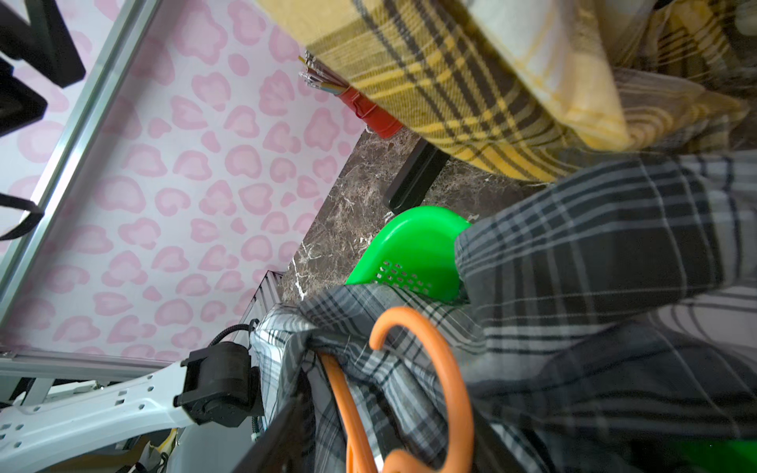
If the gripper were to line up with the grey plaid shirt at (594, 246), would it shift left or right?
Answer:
right
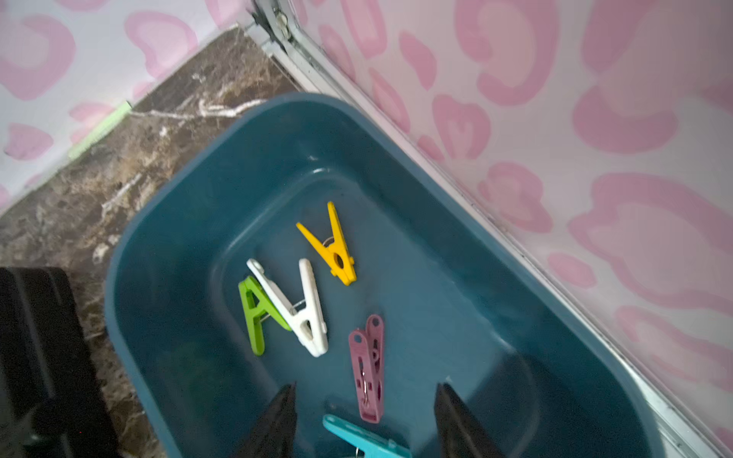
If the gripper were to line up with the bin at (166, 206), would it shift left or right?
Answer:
left
